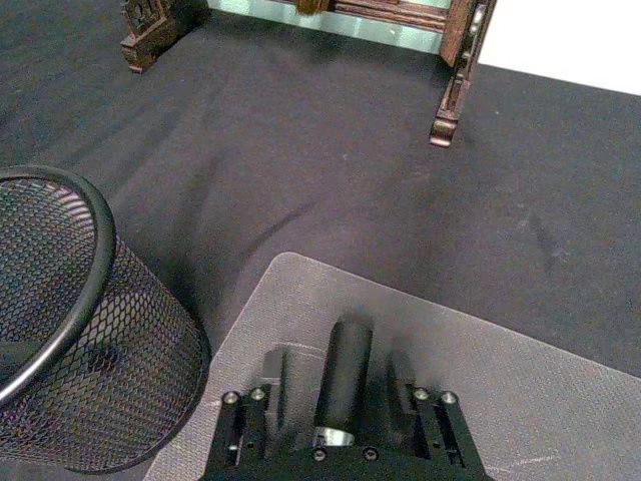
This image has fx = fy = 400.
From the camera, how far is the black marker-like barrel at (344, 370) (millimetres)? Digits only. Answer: 165
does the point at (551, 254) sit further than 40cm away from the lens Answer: No
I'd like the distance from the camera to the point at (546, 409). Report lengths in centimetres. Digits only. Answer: 17.0
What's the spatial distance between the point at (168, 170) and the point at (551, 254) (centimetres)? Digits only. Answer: 23.8
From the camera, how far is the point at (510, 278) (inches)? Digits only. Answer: 8.1
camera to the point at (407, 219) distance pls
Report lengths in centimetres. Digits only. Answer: 22.9
